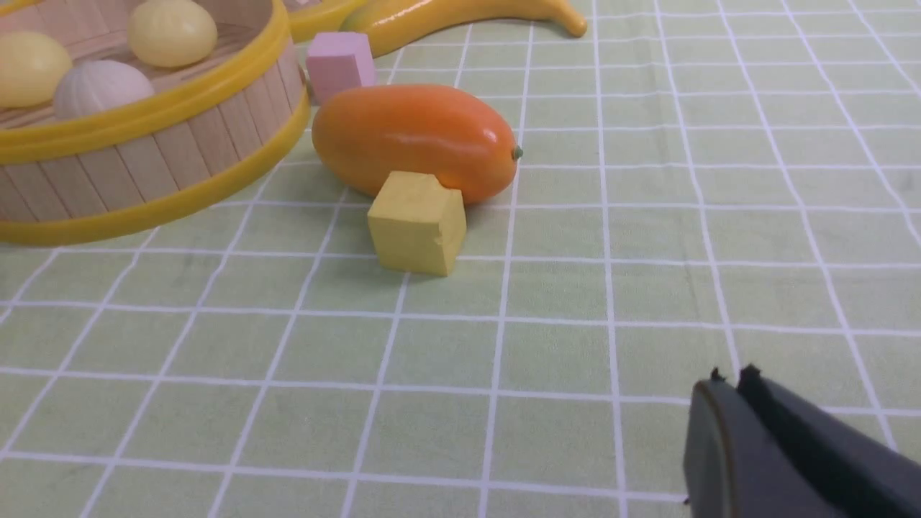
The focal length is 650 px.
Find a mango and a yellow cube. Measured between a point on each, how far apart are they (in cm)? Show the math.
Mango: at (416, 139), depth ≈ 32.1 cm
Yellow cube: at (418, 232), depth ≈ 30.3 cm
Gap across the image ≈ 4.7 cm
Depth gap = 32.1 - 30.3 = 1.8 cm
Straight-line distance = √(gap across the image² + depth gap²) = √(4.7² + 1.8²) = 5.0 cm
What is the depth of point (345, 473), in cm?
25.1
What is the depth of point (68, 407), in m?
0.284
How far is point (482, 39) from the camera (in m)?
0.502
